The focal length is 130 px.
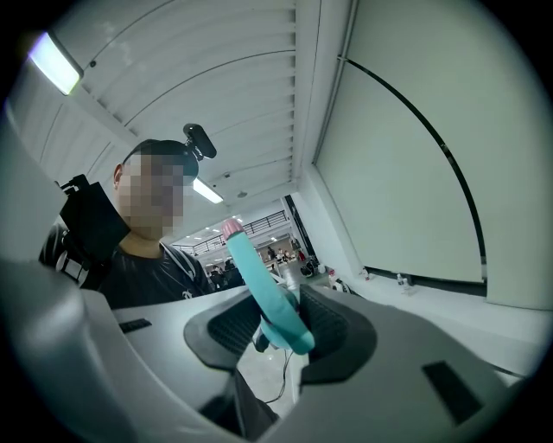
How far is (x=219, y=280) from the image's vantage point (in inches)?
181.59

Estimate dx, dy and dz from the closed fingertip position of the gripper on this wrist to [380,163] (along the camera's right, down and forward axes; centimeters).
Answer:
(91.2, -59.0, 83.8)

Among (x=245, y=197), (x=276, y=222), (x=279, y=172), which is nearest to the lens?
(x=279, y=172)

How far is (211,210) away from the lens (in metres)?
3.26

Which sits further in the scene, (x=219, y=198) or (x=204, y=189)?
(x=219, y=198)

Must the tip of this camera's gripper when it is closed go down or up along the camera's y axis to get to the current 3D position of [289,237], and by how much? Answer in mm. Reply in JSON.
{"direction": "down", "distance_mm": 795}

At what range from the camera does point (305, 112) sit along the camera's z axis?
50.40 inches

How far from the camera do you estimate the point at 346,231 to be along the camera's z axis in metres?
2.06

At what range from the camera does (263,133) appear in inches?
64.54

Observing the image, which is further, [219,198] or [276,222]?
[276,222]

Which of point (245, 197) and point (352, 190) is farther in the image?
point (245, 197)

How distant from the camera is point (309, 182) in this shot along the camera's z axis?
2387 millimetres

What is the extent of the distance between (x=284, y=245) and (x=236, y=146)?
6529 mm

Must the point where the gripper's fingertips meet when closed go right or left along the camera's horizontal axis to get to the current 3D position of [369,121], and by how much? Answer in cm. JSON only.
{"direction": "right", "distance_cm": 77.9}

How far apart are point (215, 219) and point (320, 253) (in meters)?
3.21

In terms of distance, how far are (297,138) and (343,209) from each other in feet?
4.40

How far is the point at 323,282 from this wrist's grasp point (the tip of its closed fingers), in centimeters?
335.2

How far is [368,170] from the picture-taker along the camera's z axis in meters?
1.13

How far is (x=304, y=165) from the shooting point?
7.700ft

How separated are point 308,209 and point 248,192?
1.57 m

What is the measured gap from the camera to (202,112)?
3.346 ft

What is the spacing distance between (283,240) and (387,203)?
6851 mm

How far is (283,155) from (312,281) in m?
3.16

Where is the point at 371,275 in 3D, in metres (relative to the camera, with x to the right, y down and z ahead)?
(1.428, 0.815, 1.707)

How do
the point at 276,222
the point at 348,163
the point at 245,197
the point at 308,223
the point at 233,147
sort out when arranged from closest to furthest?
the point at 348,163 < the point at 233,147 < the point at 245,197 < the point at 308,223 < the point at 276,222

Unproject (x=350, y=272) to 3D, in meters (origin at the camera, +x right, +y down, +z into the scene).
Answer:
(1.218, 0.850, 2.033)

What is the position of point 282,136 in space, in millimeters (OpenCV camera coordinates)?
(25, -1363, 1813)
